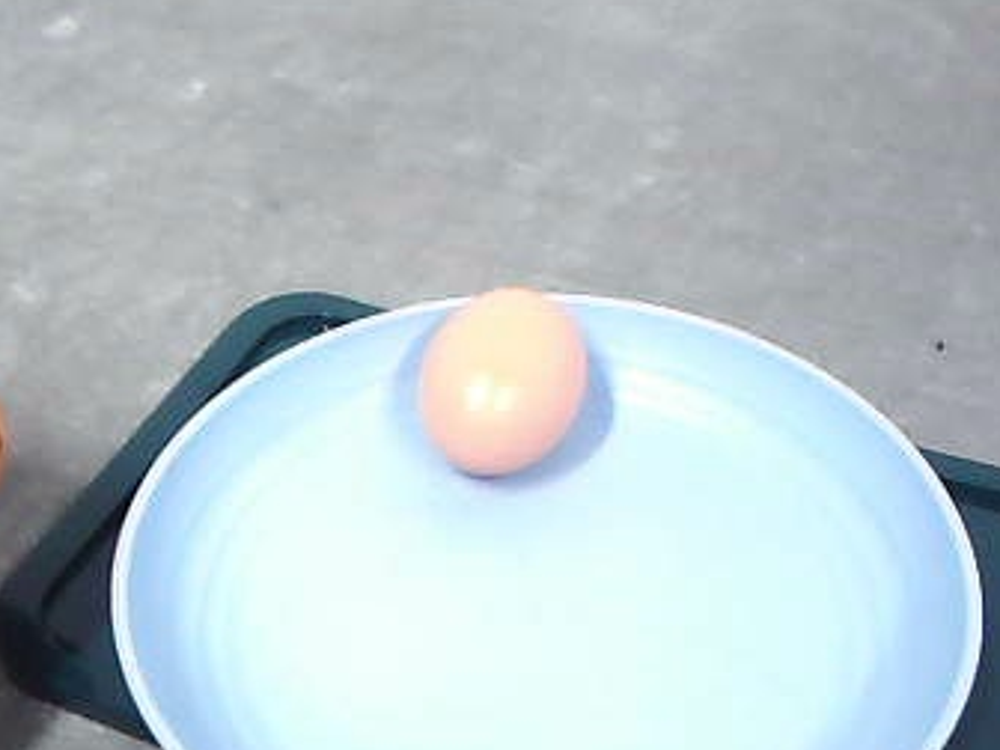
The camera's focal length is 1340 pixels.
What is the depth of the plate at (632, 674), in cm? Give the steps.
Actual size ≈ 19.4 cm
Edge pixels: (111, 610), (977, 610)
Size in the image = 977 − 111 = 866 px
Depth = focal length × actual size / size in the image = 1340 × 19.4 / 866 = 30.0 cm
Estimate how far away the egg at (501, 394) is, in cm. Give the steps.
Actual size ≈ 5.0 cm
Edge pixels: (501, 290), (501, 474)
Size in the image = 474 − 290 = 184 px
Depth = focal length × actual size / size in the image = 1340 × 5.0 / 184 = 36.4 cm
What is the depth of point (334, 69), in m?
0.53
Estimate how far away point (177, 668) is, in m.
0.31
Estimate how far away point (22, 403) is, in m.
0.41
